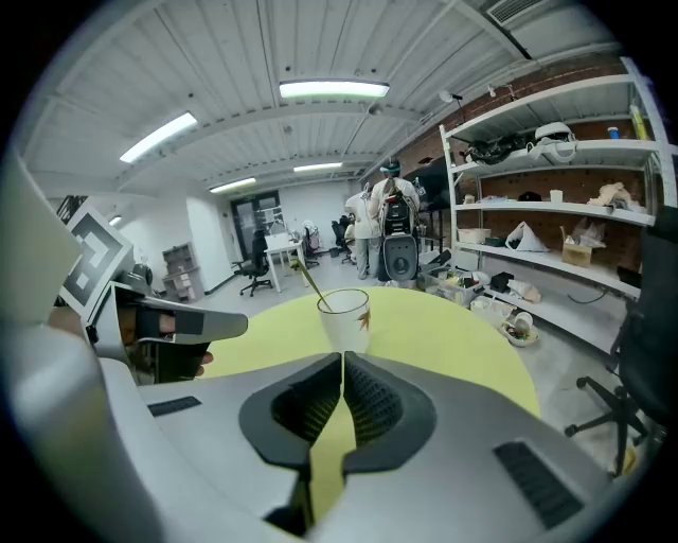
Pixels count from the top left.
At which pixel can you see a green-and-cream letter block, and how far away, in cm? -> I don't see the green-and-cream letter block anywhere in the frame.
How far is the surface at (293, 318) from me, looking through this camera? -> Roughly 42 centimetres.
Taking depth into account, what's the distance between the surface at (373, 150) and the surface at (350, 185)? -> It's about 175 centimetres.
